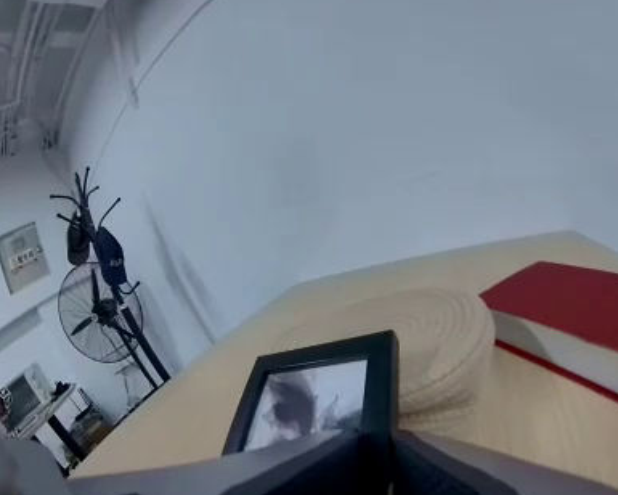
**Question:** Say the depth of the mat at (443, 333).
[A] 14.7 centimeters
[B] 6.7 centimeters
**Answer:** [A]

**Question:** Tell me the distance between the camera and point (344, 315).
[A] 21.7 centimeters
[B] 79.4 centimeters
[C] 11.4 centimeters
[D] 41.5 centimeters
**Answer:** [A]

**Question:** Let me know how far beyond point (191, 445) point (175, 283) sits along the viewing direction.
[A] 127.9 centimeters
[B] 60.4 centimeters
**Answer:** [A]

**Question:** How far into the scene is point (151, 299), counting from the camera?
[A] 54.2 centimeters
[B] 181.8 centimeters
[C] 99.3 centimeters
**Answer:** [B]

**Question:** Pick the farther one: point (381, 386) or point (288, 327).
[A] point (288, 327)
[B] point (381, 386)
**Answer:** [A]

**Question:** Give me the range from the camera to point (490, 155).
[A] 55.9 centimeters
[B] 101.0 centimeters
**Answer:** [A]

**Question:** dist point (381, 386) to the mat at (443, 333)?
[A] 15.5 centimeters
[B] 30.4 centimeters
[C] 7.9 centimeters
[D] 59.6 centimeters
**Answer:** [C]

